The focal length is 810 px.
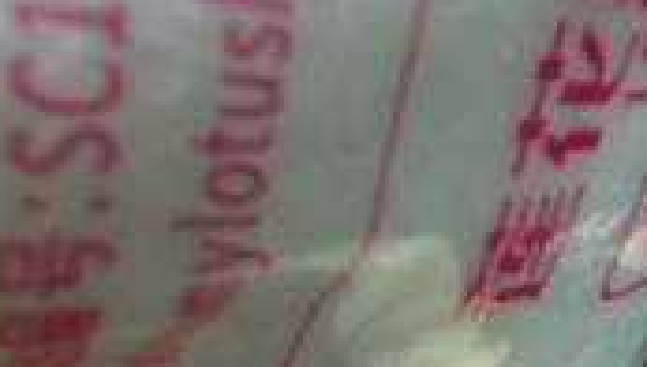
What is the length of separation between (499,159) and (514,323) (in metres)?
0.017

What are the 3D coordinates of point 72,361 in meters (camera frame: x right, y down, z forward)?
(-0.014, 0.011, 0.052)

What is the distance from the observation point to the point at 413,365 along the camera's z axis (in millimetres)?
63

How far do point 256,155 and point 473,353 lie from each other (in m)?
0.027

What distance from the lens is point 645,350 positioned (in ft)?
0.249

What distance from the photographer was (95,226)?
47mm

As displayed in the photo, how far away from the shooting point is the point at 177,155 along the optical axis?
0.152ft

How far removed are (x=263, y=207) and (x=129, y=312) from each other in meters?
0.010

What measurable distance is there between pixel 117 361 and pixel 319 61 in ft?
0.074

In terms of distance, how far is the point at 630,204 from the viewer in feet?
0.202

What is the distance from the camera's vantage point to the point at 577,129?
2.18 inches

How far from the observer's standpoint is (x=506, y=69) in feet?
0.166

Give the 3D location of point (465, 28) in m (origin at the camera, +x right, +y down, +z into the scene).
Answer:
(0.008, -0.009, 0.048)

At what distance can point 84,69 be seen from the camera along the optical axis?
43 millimetres

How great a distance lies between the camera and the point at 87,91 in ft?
0.143

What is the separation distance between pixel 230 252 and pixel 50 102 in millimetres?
13

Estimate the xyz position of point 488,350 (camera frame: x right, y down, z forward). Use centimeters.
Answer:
(1.3, 1.4, 6.5)
